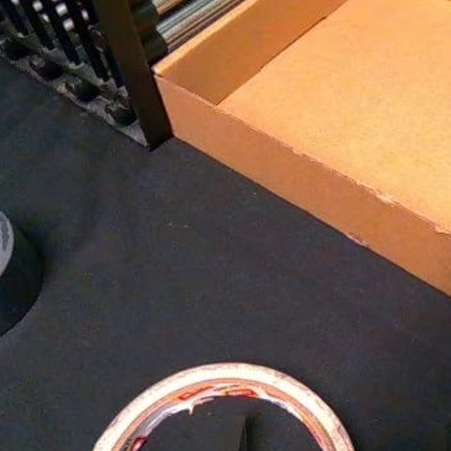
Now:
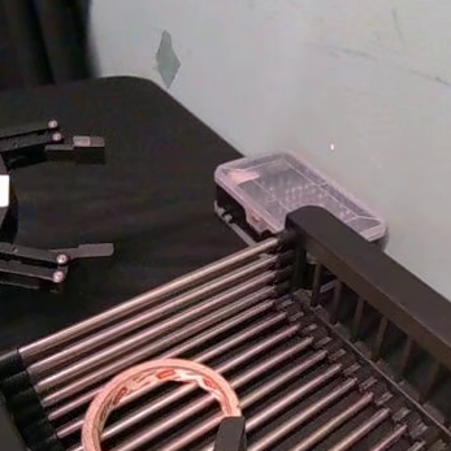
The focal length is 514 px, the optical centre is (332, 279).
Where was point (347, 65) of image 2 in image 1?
out of view
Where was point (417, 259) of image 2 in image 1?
out of view
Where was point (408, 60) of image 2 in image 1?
out of view
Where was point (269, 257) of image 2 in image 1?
out of view
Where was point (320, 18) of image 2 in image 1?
out of view
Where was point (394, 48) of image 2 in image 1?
out of view
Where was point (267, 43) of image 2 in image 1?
out of view
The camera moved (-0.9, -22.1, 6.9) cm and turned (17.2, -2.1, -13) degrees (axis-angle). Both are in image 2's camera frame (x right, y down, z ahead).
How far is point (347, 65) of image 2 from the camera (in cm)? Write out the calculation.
In image 1: out of view, so can't triangulate
Estimated depth ≈ 43.2 cm
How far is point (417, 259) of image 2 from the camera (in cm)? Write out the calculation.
In image 1: out of view, so can't triangulate
Estimated depth ≈ 44.8 cm
